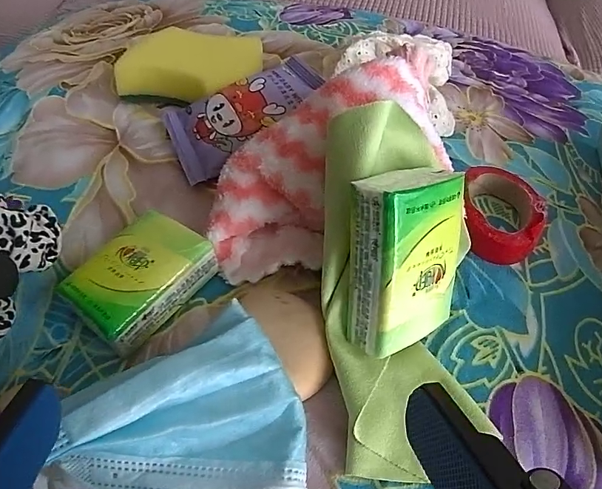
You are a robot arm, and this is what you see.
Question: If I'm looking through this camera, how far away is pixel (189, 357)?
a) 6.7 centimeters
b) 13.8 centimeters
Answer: b)

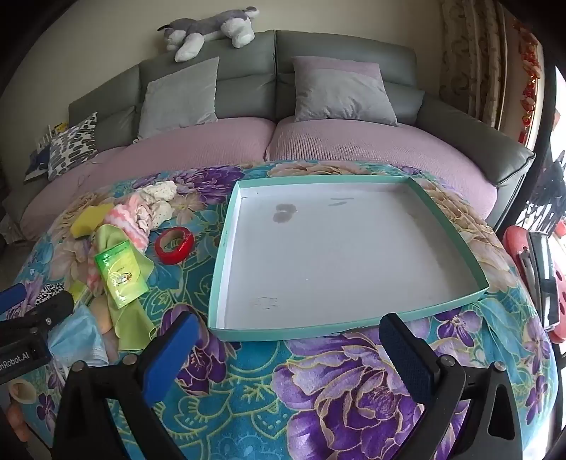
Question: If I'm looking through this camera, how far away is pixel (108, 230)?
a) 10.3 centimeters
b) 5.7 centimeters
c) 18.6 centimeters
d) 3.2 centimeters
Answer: c)

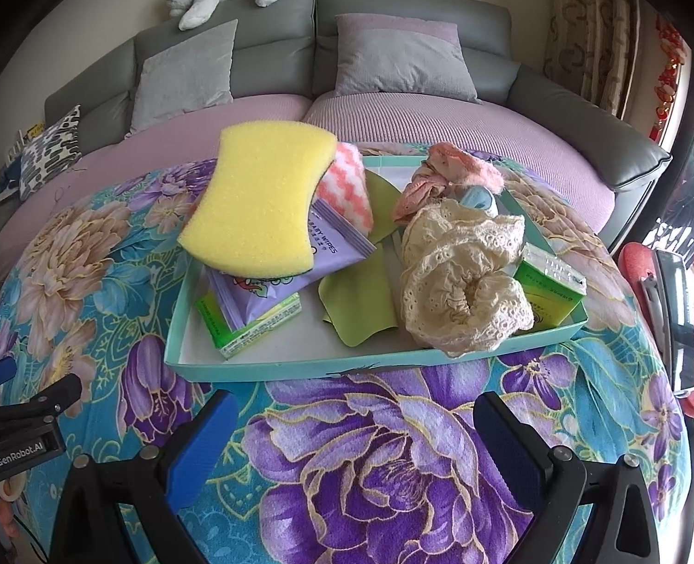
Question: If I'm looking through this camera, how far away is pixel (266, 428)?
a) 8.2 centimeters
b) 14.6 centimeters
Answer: b)

